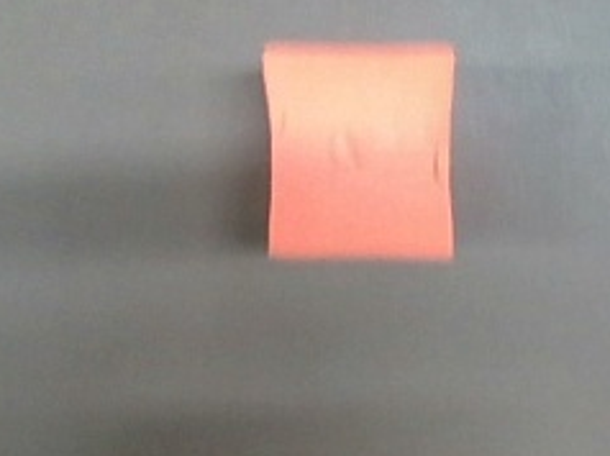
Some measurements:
Operator: Grasp planning: width of the orange block at (354, 111)? Answer in cm. Reply in plain English.
Robot: I'd say 5.8 centimetres.
Operator: How far off is the orange block at (354, 111) from whoever took this picture? Answer in cm. Reply in plain English.
Robot: 32.6 centimetres or so.
